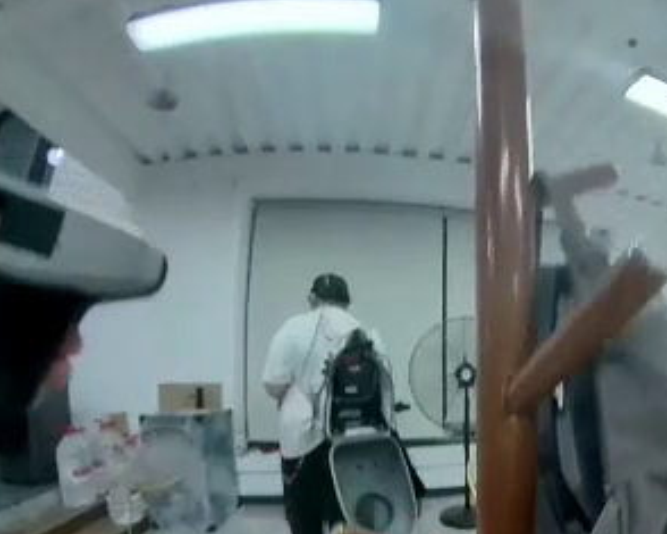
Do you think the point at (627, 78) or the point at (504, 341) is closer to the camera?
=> The point at (504, 341) is closer.
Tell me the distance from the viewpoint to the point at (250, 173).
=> Maybe 4.28 m.
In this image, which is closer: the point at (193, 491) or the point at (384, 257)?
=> It looks like the point at (193, 491) is nearer.
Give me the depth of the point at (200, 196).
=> Estimated at 4.31 m.
